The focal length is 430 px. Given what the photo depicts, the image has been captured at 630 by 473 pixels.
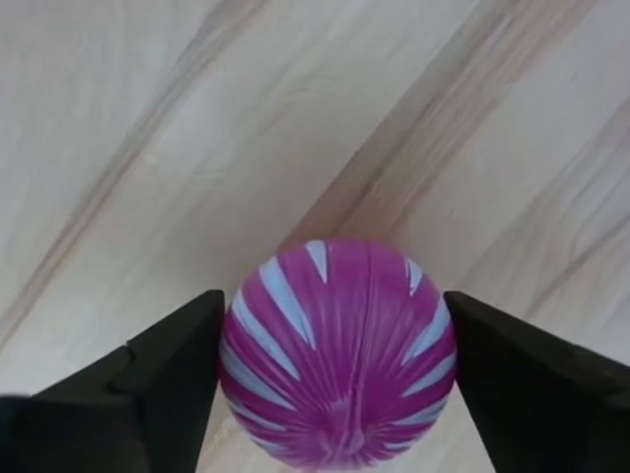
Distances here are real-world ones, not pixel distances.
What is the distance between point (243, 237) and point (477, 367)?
6.4 cm

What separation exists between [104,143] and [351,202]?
6.4cm

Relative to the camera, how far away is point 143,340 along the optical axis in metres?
0.076

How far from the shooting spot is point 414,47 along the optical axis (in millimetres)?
103

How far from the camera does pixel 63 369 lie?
0.391ft

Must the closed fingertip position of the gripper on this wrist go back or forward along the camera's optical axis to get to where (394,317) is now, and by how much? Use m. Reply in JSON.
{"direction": "back", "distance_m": 0.025}

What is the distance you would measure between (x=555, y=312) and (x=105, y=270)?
0.130 m

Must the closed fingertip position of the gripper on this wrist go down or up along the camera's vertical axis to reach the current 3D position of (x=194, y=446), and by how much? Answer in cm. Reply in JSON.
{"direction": "down", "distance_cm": 2.1}

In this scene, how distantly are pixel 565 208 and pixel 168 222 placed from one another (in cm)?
10.7

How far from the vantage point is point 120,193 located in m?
0.106

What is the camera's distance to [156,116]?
10.2 cm

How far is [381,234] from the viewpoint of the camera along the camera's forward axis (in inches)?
4.56

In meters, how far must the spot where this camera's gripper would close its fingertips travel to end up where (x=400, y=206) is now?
0.032

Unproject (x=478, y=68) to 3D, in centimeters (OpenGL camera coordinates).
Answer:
(4.0, 4.1, -10.6)

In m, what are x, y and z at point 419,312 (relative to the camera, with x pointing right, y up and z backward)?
(0.021, -0.015, -0.086)

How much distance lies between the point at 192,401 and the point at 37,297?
6.4 centimetres

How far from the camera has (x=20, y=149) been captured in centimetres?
10.1

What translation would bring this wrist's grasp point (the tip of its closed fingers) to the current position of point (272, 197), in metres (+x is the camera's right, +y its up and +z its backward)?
(-0.018, 0.030, -0.001)

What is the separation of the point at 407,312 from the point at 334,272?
1.7 centimetres

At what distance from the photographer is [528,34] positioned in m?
0.104

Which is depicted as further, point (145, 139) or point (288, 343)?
point (145, 139)

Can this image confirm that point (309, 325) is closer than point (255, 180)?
Yes

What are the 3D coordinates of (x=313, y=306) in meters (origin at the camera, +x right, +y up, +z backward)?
(0.000, -0.014, -0.084)

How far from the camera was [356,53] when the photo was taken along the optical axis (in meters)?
0.102

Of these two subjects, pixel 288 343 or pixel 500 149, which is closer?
pixel 288 343
